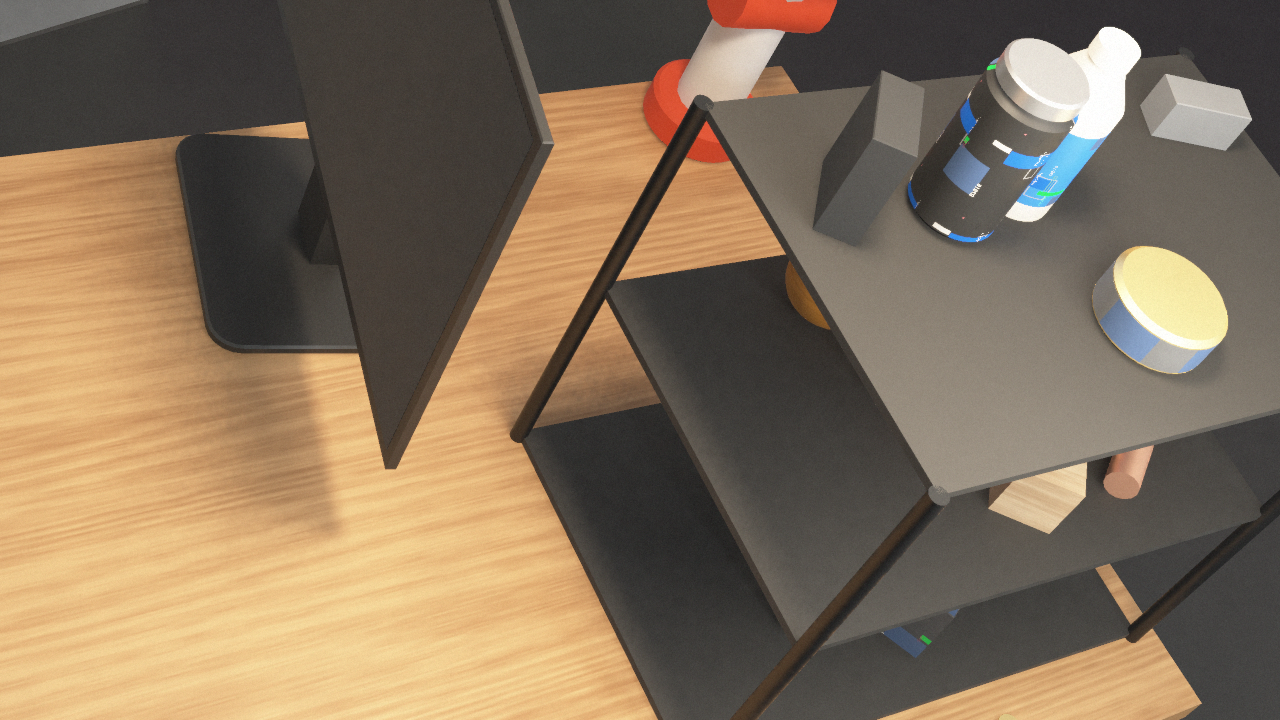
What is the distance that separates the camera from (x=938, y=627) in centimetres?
150.3

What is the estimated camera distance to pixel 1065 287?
4.188 ft

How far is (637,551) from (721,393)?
0.190m

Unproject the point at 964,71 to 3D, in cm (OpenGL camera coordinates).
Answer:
(53.9, 47.9, -321.5)

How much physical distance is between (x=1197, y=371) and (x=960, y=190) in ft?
0.675

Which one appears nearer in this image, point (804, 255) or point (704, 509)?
point (804, 255)

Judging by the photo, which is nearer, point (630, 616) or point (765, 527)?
point (765, 527)

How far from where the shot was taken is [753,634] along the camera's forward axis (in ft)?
4.896

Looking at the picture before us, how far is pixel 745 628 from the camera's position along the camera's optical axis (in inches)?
58.78

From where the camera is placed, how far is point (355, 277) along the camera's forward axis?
141.1 cm

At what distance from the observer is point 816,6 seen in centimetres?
169.0

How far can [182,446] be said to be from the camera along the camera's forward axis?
1.414m

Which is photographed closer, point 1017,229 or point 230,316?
point 1017,229

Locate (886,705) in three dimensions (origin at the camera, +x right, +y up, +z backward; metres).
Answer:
(0.191, -0.267, -1.498)

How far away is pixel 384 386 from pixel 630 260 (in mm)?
398

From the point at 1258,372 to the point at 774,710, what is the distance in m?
0.434

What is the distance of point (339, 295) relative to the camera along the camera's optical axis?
1.540 meters
